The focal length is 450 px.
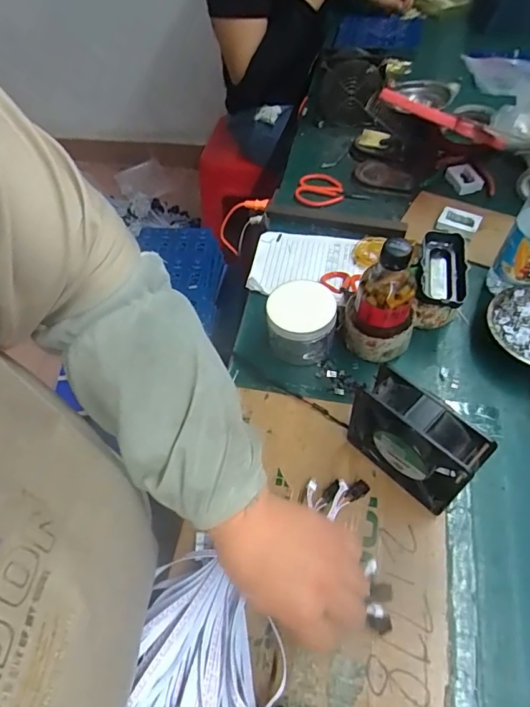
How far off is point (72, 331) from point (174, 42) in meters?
1.10

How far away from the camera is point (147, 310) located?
310 millimetres

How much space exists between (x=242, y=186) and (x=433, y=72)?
0.56 metres

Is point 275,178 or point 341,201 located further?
point 275,178

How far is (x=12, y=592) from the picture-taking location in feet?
0.69

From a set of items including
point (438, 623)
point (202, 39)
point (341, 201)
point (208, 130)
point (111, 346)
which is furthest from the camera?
point (208, 130)

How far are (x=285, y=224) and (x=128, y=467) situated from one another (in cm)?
48.9

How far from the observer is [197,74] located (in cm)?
116.3

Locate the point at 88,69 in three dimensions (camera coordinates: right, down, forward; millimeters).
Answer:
(-561, -902, 1436)

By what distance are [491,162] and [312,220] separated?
0.34m

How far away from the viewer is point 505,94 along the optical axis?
759 mm

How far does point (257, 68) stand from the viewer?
3.495ft

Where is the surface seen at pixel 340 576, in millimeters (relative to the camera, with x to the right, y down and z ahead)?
(55, 162, 329)

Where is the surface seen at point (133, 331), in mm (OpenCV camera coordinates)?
(-90, -15, 310)

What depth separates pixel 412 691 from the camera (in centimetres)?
37.5

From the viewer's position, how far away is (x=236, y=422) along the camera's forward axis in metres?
0.35

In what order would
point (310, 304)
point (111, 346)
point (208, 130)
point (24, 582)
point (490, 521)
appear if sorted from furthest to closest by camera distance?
point (208, 130), point (310, 304), point (490, 521), point (111, 346), point (24, 582)

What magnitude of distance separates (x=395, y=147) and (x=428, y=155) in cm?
6.1

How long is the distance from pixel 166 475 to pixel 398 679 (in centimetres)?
26.9

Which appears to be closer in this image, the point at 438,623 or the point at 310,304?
the point at 438,623

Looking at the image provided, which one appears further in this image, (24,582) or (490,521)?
(490,521)

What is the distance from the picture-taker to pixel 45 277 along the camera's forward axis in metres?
0.28

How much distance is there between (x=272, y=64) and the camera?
104.6 cm
